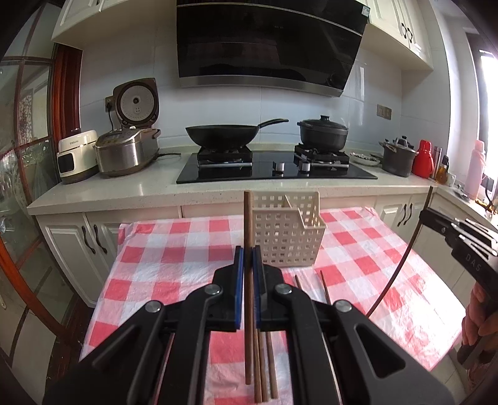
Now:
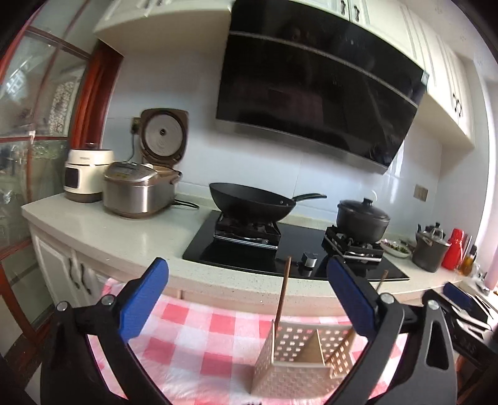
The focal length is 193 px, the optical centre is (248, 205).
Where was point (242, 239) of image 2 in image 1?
[221, 163]
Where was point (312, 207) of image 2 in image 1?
[279, 133]
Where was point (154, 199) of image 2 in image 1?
[143, 152]
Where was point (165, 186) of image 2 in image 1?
[149, 141]
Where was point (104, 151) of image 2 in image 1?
[88, 131]
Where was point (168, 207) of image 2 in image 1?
[155, 159]
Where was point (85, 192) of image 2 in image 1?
[81, 170]
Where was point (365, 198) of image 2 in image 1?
[322, 115]
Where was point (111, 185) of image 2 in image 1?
[104, 152]
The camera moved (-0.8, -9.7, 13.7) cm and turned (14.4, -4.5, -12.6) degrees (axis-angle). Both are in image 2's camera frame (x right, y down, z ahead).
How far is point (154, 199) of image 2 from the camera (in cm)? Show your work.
In image 1: (143, 152)
Lens distortion: too large to triangulate
Estimated depth ≈ 64.1 cm
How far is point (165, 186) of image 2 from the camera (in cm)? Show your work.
In image 1: (149, 141)
Lens distortion: too large to triangulate
Estimated depth ≈ 68.6 cm
